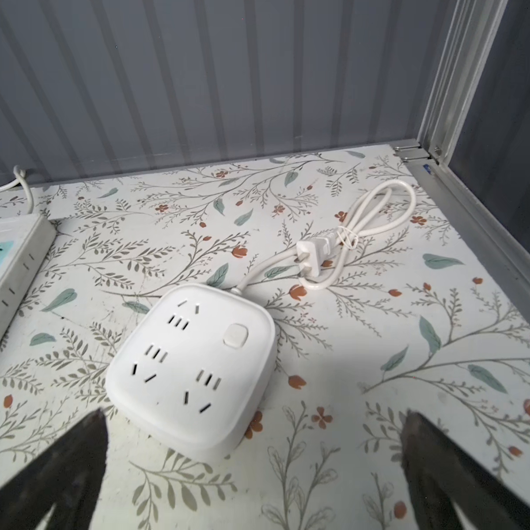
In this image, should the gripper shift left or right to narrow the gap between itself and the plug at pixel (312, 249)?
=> right
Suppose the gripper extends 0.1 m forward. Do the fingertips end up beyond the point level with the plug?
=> no
